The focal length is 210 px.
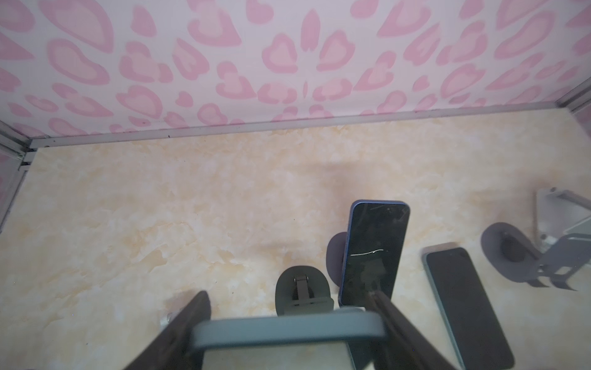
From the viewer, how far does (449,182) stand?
0.394 m

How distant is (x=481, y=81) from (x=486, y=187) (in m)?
0.198

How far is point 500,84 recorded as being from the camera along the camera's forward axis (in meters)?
0.438

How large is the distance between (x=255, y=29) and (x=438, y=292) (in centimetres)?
44.5

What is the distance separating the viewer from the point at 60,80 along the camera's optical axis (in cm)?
32.1

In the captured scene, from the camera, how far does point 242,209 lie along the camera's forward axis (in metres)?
0.361

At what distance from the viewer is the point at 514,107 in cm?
48.0

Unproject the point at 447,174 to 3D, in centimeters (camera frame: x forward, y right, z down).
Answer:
(40.0, 28.3, -1.8)

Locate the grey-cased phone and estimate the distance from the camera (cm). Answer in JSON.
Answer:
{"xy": [288, 327], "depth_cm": 6.7}

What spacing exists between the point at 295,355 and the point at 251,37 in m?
0.352

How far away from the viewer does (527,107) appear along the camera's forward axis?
0.483m

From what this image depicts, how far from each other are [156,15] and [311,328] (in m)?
0.371

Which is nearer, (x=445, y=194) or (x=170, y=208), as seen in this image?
(x=170, y=208)

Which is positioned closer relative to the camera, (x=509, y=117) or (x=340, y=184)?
(x=340, y=184)

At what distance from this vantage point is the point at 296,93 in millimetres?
400

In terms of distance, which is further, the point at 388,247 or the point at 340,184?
the point at 340,184

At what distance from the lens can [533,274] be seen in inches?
13.26

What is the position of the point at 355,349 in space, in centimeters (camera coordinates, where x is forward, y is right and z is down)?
(7.1, 2.0, 5.2)
